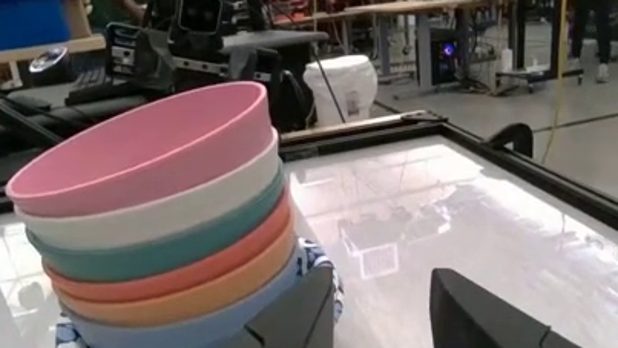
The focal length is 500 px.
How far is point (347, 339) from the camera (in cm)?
38.8
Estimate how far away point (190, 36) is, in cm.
56.0
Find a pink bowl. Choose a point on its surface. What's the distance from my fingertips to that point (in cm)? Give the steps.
Where the fingertips would meet: pixel (380, 290), depth ≈ 10.9 cm
Pink bowl: pixel (154, 138), depth ≈ 35.4 cm
Forward = object depth − fingertip depth = 35.4 − 10.9 = 24.5 cm
Right of the fingertips ≈ -13.9 cm
Down from the fingertips ≈ -6.7 cm
Distance = √(forward² + right² + down²) = √(24.5² + (-13.9)² + (-6.7)²) = 29.0 cm
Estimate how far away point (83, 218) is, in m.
0.23
